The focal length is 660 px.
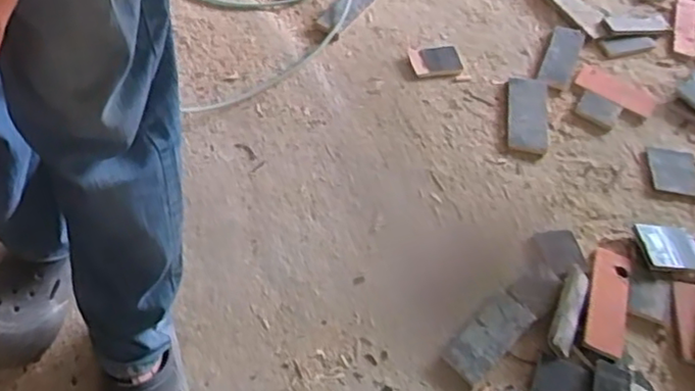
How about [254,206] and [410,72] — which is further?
[410,72]

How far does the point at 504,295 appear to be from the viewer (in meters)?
1.067

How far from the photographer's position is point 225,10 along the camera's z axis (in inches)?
54.31

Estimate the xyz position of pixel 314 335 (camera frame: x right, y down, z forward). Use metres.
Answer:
(-0.051, 0.207, 1.008)

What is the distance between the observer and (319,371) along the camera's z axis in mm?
982

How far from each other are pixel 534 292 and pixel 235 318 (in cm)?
46.4

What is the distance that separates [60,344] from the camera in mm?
937

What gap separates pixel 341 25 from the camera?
1374mm

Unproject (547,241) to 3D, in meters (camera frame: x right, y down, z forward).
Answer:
(0.326, 0.073, 1.137)

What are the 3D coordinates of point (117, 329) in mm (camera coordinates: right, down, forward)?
(-279, 162, 794)

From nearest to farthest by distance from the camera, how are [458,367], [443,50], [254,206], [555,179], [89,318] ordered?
[89,318] → [458,367] → [254,206] → [555,179] → [443,50]

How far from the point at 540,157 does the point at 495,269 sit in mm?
268

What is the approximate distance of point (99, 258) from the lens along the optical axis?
0.739 metres

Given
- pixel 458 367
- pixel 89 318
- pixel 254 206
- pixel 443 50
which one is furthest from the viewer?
pixel 443 50

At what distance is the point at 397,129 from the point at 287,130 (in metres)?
0.208

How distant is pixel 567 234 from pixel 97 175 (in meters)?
0.818

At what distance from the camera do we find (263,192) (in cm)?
112.6

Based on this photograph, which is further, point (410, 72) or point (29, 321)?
point (410, 72)

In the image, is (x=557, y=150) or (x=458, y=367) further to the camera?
(x=557, y=150)

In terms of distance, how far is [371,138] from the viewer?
123.6cm

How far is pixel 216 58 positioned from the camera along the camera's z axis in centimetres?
129.6

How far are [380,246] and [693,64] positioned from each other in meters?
0.803

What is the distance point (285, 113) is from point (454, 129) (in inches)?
12.70
